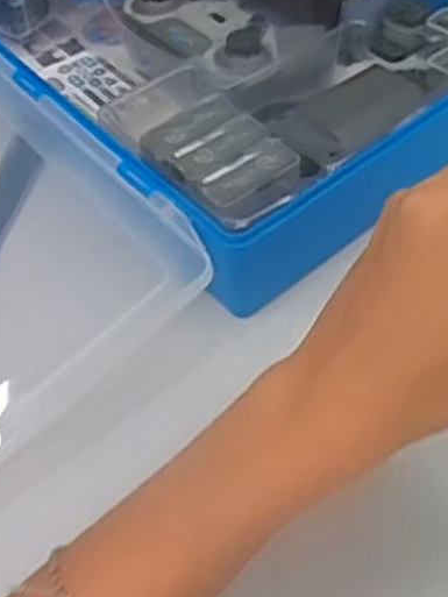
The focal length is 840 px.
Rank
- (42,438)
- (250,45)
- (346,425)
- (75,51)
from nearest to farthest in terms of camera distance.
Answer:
(346,425), (42,438), (250,45), (75,51)

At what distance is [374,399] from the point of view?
0.273 metres

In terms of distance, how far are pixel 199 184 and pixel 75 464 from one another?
0.482 ft

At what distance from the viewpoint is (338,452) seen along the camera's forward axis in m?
0.279

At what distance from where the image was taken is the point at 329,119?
19.08 inches

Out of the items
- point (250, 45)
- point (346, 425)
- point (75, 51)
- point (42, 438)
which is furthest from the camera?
point (75, 51)

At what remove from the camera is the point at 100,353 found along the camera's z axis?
0.408 metres

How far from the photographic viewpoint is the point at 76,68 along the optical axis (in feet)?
1.945

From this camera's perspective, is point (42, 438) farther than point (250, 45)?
No

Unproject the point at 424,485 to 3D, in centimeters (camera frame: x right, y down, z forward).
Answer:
(9.1, 8.4, 39.1)

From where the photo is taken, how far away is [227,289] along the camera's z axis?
435 mm

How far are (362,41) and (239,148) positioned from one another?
0.537ft

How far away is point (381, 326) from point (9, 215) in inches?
11.96

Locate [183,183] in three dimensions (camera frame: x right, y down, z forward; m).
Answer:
(-0.021, -0.059, 0.426)

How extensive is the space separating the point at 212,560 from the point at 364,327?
0.293ft

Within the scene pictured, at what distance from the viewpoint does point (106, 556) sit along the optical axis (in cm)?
28.8

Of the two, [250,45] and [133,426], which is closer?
[133,426]

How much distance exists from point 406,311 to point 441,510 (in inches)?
6.07

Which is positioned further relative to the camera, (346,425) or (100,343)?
(100,343)

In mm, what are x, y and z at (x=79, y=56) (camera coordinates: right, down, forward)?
(-105, -175, 599)

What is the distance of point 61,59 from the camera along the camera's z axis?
1.963ft

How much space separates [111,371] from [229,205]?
9.8 centimetres

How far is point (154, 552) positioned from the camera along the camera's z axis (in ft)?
0.933
